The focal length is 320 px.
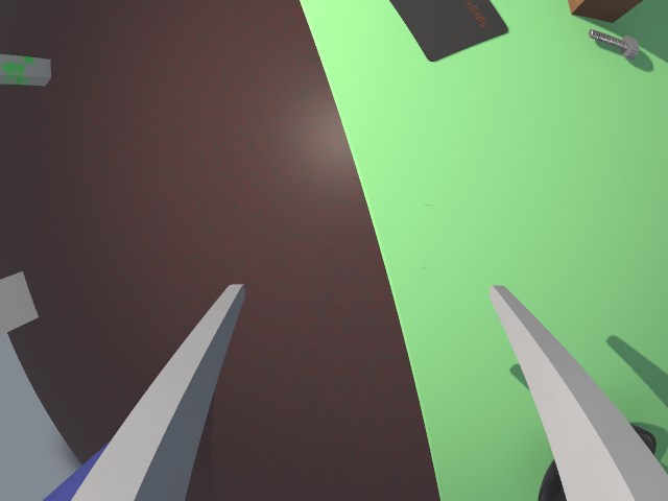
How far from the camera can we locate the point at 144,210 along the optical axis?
3.610 ft

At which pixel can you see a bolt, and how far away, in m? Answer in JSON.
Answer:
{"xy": [624, 45], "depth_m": 0.105}

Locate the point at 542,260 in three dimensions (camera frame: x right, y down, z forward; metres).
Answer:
(0.122, 0.006, 0.162)

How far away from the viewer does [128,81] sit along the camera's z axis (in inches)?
38.97

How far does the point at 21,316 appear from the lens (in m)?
1.559

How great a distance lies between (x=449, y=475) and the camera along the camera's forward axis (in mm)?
217

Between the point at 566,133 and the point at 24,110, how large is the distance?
2.581 m

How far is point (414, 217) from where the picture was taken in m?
0.177

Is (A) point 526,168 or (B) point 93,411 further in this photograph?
(B) point 93,411

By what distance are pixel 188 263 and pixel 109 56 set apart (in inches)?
39.75

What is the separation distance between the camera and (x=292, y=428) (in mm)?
1166

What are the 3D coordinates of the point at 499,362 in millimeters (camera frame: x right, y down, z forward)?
(108, 73, 183)

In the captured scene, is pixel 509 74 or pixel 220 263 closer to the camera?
pixel 509 74

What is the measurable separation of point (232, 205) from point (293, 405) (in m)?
0.768

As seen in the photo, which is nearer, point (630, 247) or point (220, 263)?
point (630, 247)

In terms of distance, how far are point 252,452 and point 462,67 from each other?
1623 millimetres

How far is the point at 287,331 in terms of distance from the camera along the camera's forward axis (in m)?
1.045

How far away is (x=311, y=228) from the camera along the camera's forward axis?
933mm
